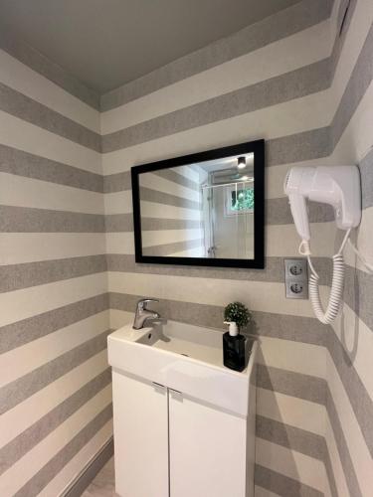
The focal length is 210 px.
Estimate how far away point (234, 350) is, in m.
0.891
